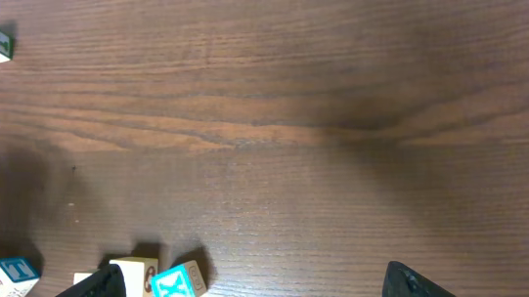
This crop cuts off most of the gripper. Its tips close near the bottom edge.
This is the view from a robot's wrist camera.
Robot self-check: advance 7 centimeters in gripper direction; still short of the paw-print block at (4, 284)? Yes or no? Yes
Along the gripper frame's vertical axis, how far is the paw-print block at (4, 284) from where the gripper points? 12.7 centimeters down
